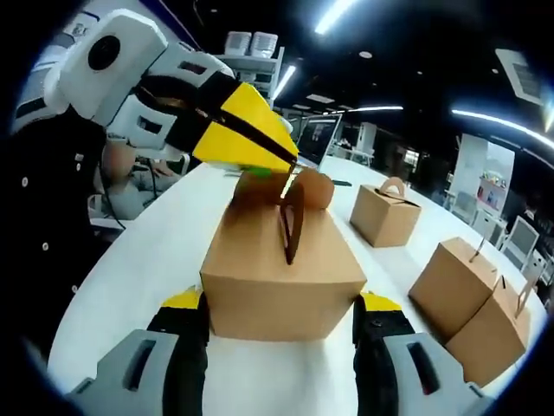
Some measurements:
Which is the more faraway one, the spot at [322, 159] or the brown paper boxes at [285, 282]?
The spot at [322, 159].
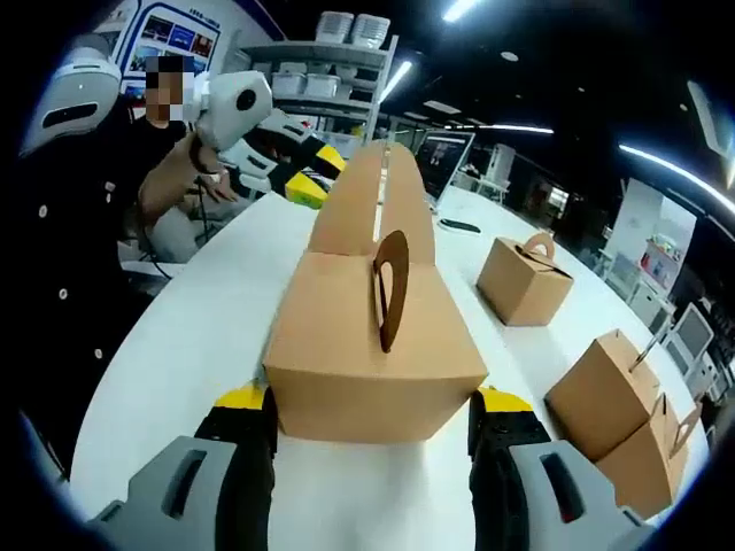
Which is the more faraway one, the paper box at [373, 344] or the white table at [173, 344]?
The white table.
